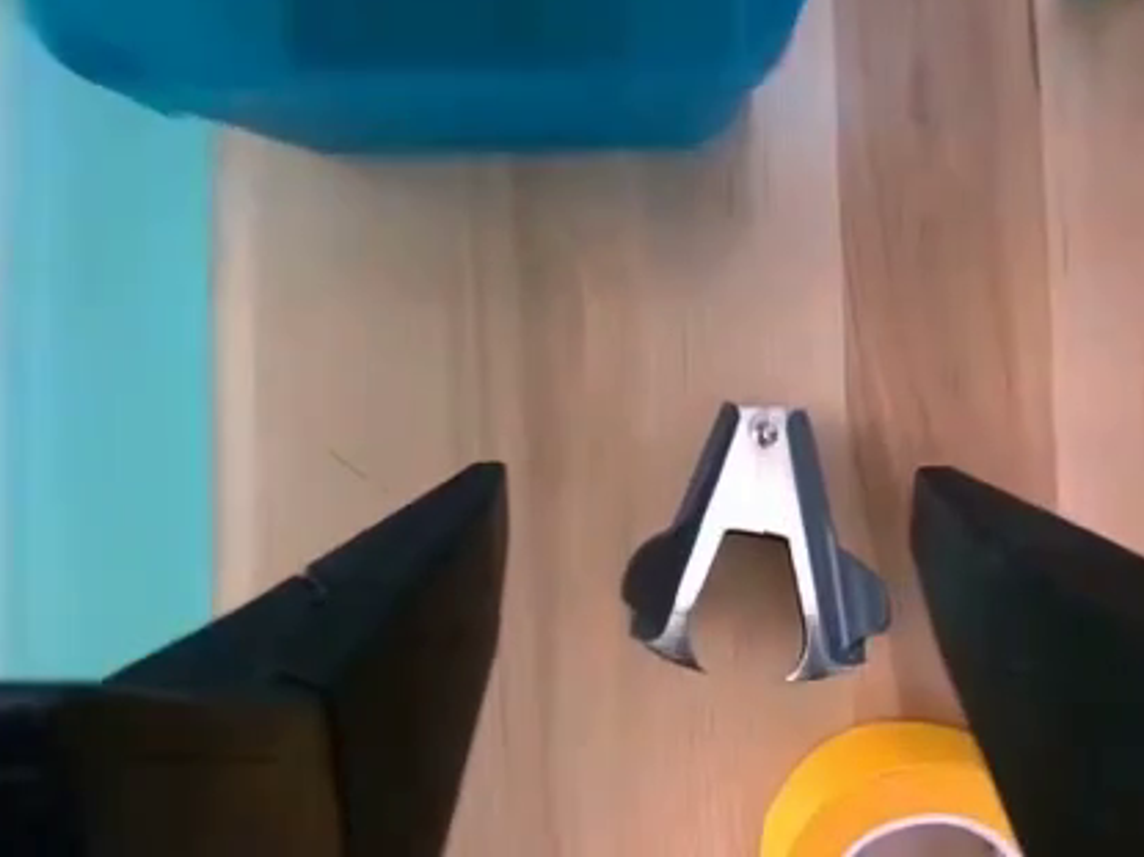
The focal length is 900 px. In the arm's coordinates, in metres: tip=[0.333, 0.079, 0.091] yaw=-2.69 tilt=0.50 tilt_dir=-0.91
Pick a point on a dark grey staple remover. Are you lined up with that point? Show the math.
Dark grey staple remover: pixel (756, 494)
Going straight down, the gripper lands at: (730, 512)
Error right in the image ≈ 0.005 m
Error up in the image ≈ 0.003 m
Image right, in the arm's axes = (cos(yaw), sin(yaw)) = (cos(-2.69), sin(-2.69)) = (-0.900, -0.436)
Image up, in the arm's axes = (-sin(yaw), cos(yaw)) = (0.436, -0.900)
Move = error right × image right + error up × image up = 0.005 × (-0.900, -0.436) + 0.003 × (0.436, -0.900) = (-0.003, -0.005) m
Target = tip + move = (0.333, 0.079) + (-0.003, -0.005) = (0.330, 0.074) m
Distance to move = √((-0.003)² + (-0.005)²) = 0.006 m
Lined up (within 0.02 m)? 0.006 < 0.02, so yes
